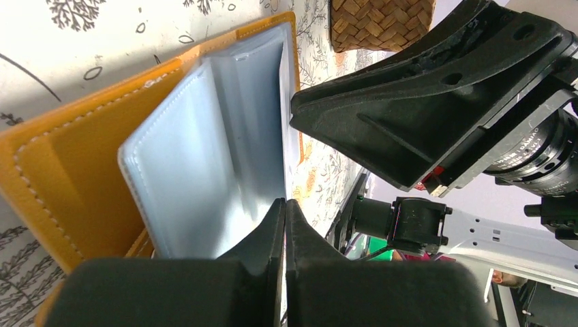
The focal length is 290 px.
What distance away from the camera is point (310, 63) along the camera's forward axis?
0.225m

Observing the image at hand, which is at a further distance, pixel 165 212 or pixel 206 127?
pixel 206 127

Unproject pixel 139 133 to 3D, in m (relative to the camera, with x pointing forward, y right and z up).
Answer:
(0.067, -0.035, 0.008)

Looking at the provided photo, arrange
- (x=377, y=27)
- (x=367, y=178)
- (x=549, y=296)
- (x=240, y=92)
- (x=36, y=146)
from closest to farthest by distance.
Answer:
(x=36, y=146) < (x=240, y=92) < (x=377, y=27) < (x=367, y=178) < (x=549, y=296)

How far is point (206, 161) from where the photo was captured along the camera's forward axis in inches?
4.16

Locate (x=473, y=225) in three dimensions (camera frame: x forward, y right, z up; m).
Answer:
(0.418, 0.263, -0.085)

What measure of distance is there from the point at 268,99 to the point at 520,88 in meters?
0.117

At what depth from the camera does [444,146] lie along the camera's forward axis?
156 millimetres

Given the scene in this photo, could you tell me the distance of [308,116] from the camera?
0.154 m

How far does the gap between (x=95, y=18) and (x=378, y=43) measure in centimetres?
21.8

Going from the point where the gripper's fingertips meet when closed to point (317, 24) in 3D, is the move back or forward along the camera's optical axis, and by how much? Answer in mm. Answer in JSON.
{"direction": "forward", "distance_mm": 72}

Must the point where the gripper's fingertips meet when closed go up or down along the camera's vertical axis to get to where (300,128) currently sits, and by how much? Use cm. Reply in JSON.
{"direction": "up", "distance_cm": 3.9}

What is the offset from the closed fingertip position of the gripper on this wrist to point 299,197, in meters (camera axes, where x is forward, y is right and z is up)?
(0.108, 0.010, -0.008)

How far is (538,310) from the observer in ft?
2.759

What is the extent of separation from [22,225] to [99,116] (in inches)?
1.23

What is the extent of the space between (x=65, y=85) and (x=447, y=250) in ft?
1.536

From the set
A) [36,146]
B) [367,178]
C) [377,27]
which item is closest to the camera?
[36,146]

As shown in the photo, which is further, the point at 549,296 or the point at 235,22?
the point at 549,296

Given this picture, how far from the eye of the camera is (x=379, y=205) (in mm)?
492

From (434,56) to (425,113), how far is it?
1.45 inches

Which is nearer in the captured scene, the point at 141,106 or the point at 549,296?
the point at 141,106

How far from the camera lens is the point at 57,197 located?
6.8cm

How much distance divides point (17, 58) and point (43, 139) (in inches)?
0.70

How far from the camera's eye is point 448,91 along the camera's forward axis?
13.7cm

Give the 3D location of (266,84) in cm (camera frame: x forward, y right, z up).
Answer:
(13.2, -1.1, 3.7)

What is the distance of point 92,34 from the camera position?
0.249 ft

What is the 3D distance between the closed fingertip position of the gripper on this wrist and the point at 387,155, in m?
0.068
